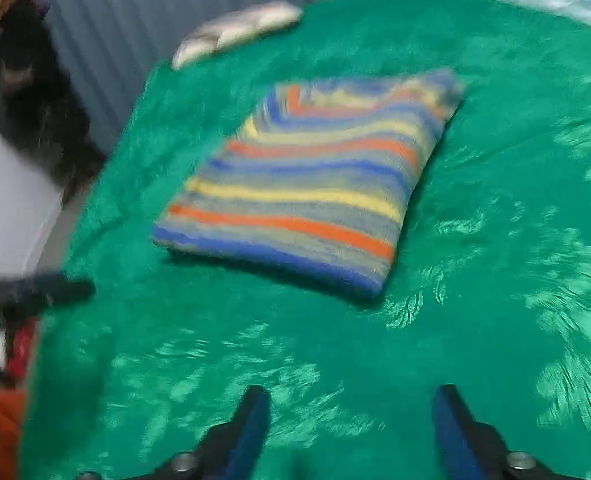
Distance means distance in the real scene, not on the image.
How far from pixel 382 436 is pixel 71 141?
7.475 feet

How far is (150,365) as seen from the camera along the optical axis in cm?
18.4

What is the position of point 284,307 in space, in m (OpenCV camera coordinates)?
(-0.006, 0.036, 0.184)

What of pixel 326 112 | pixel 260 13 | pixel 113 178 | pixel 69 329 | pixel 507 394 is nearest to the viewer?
pixel 507 394

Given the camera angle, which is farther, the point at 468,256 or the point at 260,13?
the point at 260,13

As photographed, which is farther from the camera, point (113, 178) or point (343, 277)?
point (113, 178)

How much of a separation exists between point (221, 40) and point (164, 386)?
93.5cm

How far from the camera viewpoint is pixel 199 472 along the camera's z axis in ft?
0.220

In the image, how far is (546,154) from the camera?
20.9 cm

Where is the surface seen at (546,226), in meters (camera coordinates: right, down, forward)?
(0.145, -0.014, 0.166)

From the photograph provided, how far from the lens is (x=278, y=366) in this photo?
15.9cm

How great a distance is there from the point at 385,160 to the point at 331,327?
0.106m

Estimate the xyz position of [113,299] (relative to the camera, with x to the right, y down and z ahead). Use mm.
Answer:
(-142, 39, 241)

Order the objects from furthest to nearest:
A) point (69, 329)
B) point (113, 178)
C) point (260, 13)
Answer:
1. point (260, 13)
2. point (113, 178)
3. point (69, 329)

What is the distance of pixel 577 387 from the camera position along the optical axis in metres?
0.101

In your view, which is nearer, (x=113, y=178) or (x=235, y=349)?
(x=235, y=349)

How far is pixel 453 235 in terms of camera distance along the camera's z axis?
7.22 inches

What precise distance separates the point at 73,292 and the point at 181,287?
0.074 meters

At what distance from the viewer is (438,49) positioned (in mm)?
431

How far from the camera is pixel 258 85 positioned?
486 millimetres

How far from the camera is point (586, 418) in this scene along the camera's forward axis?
0.091m

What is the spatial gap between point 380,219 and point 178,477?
0.498ft
